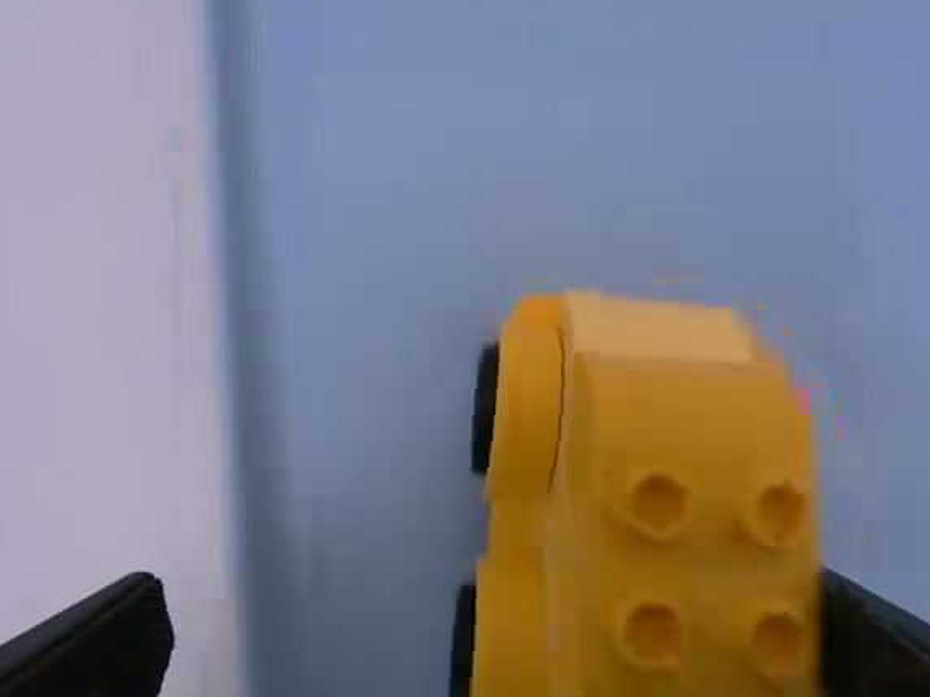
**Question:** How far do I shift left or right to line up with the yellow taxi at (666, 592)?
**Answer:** 0.9 inches to the right.

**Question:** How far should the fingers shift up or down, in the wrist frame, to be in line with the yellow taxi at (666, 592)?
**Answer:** 0.6 inches up.

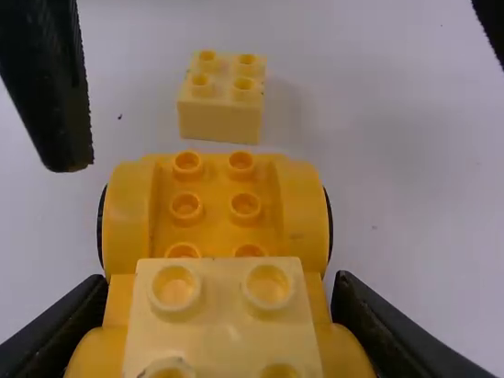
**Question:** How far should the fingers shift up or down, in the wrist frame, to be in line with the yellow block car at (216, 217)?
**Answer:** 0.7 inches up.

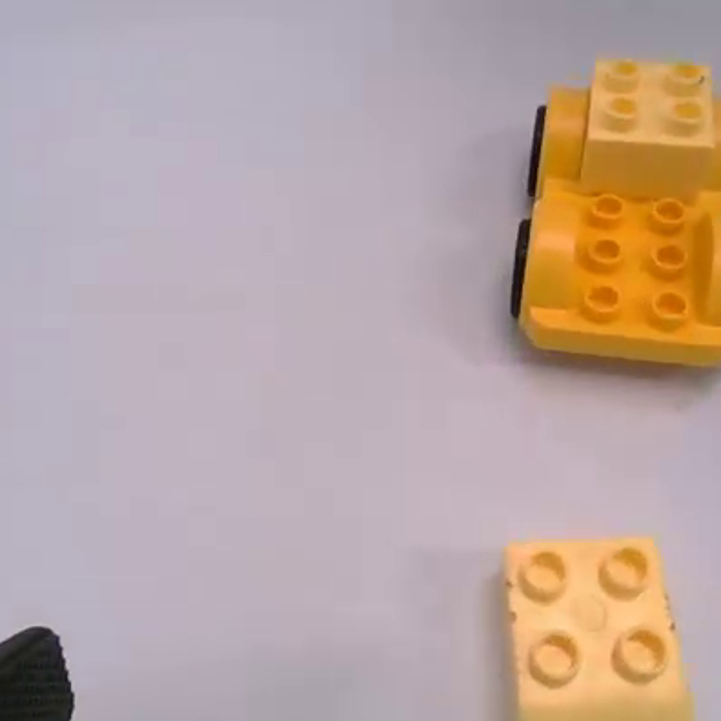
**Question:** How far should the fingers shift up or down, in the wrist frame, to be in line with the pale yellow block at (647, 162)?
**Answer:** 1.9 inches up.

